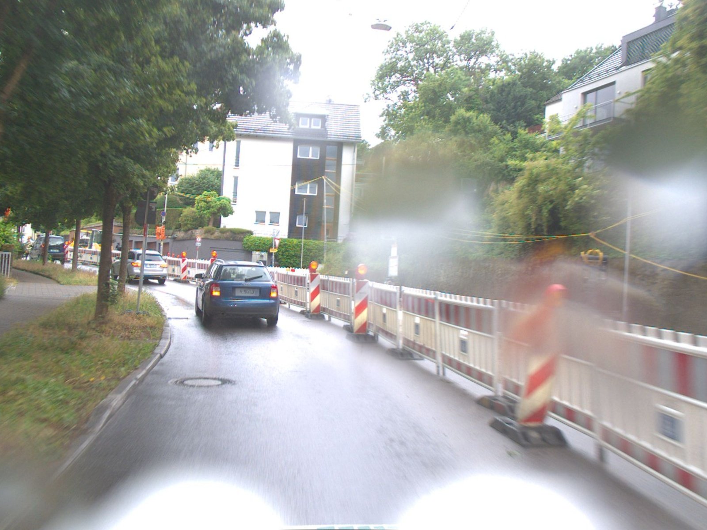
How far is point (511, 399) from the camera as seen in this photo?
6670 mm

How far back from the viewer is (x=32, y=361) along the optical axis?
8468 mm

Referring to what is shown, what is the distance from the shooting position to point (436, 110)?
7814 centimetres

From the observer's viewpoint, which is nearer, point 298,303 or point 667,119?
point 667,119

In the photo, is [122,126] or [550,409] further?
[122,126]

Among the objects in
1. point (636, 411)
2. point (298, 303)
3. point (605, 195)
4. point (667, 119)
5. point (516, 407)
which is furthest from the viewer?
point (605, 195)

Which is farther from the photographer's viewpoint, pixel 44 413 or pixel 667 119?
pixel 667 119

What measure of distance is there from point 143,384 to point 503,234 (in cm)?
2077

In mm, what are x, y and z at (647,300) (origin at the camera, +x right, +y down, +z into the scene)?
(7539, 882, 18514)

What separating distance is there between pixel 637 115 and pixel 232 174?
41.6 m

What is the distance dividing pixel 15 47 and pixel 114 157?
11.8 feet

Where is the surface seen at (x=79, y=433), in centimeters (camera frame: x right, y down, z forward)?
(-226, 132, 584)

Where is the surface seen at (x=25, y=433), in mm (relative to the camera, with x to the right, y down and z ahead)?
(-2348, 1150, 5051)

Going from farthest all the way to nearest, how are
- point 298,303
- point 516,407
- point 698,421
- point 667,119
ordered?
point 298,303
point 667,119
point 516,407
point 698,421

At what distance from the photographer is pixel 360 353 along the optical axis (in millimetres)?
11775

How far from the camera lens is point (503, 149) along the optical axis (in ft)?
195

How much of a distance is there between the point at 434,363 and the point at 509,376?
2841 millimetres

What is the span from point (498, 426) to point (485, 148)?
59.5m

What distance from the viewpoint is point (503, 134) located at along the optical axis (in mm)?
70887

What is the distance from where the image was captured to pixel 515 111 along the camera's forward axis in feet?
235

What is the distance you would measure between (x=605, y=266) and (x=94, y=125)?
13.9 m

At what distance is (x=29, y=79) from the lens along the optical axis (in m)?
6.88

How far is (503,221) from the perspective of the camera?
88.4ft
